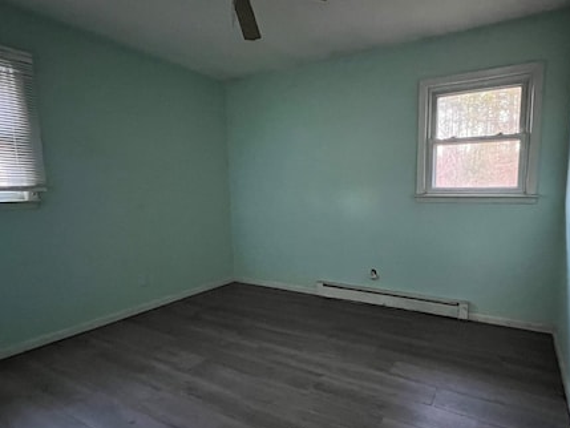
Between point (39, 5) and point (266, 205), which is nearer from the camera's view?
point (39, 5)

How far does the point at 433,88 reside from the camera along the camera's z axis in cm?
296

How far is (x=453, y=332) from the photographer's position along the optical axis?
261 centimetres

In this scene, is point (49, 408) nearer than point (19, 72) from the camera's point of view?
Yes

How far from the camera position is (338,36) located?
9.87ft

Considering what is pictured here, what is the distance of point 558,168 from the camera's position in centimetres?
243

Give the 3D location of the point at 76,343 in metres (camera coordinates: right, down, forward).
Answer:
(-1.61, 1.03, 2.89)

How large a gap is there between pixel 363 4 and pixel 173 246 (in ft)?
9.47

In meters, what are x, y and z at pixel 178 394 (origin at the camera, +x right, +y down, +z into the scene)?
(-0.61, 1.06, 2.06)

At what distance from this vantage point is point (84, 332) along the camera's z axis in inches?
122

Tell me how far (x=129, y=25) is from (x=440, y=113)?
2.66m

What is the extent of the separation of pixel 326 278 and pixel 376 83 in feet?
6.79

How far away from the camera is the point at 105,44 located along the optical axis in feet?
10.8

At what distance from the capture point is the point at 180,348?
266 centimetres

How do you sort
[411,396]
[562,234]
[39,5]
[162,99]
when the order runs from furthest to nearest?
[162,99] → [39,5] → [562,234] → [411,396]

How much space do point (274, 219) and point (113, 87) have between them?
200cm

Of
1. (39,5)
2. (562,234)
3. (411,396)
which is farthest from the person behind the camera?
(39,5)

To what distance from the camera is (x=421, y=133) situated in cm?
304

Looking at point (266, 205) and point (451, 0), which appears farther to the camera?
point (266, 205)

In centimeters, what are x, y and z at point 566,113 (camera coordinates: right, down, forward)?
(212, -76, 238)

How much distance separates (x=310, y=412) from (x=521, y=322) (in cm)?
203

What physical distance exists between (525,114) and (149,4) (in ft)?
9.55

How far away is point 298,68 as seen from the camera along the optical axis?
378cm
